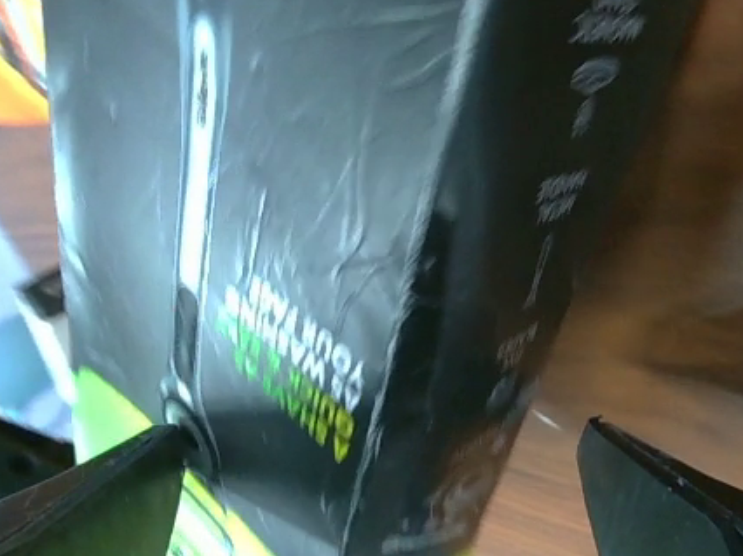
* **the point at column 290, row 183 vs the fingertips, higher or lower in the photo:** higher
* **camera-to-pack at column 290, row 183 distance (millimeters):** 100
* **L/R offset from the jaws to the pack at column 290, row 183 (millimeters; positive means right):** -13
